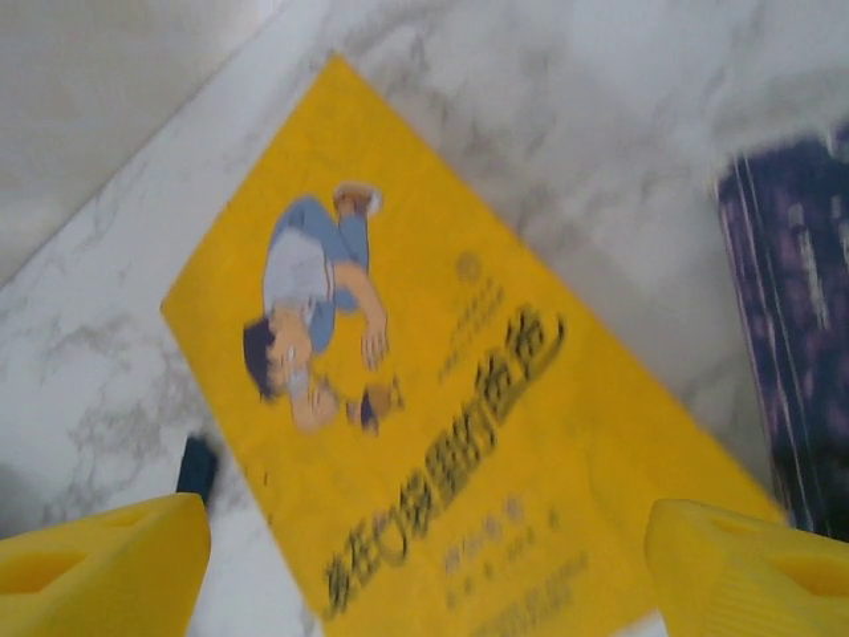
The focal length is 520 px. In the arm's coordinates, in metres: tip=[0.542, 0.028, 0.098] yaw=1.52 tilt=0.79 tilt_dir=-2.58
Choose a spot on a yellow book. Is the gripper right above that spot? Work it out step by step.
Yellow book: at (438, 398)
Spot straight below the gripper: (539, 488)
Offset right in the picture ≈ -0.031 m
Offset up in the picture ≈ 0.025 m
Picture right, in the arm's axes = (cos(yaw), sin(yaw)) = (cos(1.52), sin(1.52)) = (0.051, 0.999)
Picture up, in the arm's axes = (-sin(yaw), cos(yaw)) = (-0.999, 0.051)
Move = offset right * picture right + offset up * picture up = -0.031 * (0.051, 0.999) + 0.025 * (-0.999, 0.051) = (-0.027, -0.030) m
New position = tip + move = (0.542, 0.028) + (-0.027, -0.030) = (0.515, -0.002) m
Length of the move = sqrt((-0.027)^2 + (-0.030)^2) = 0.040 m
Lined up (within 0.02 m)? 0.040 >= 0.02, so no
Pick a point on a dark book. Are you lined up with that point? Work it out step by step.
Dark book: at (796, 332)
Spot straight below the gripper: (539, 488)
Offset right in the picture ≈ 0.064 m
Offset up in the picture ≈ 0.039 m
Picture right, in the arm's axes = (cos(yaw), sin(yaw)) = (cos(1.52), sin(1.52)) = (0.051, 0.999)
Picture up, in the arm's axes = (-sin(yaw), cos(yaw)) = (-0.999, 0.051)
Move = offset right * picture right + offset up * picture up = 0.064 * (0.051, 0.999) + 0.039 * (-0.999, 0.051) = (-0.036, 0.066) m
New position = tip + move = (0.542, 0.028) + (-0.036, 0.066) = (0.506, 0.094) m
Length of the move = sqrt((-0.036)^2 + 0.066^2) = 0.075 m
Lined up (within 0.02 m)? 0.075 >= 0.02, so no
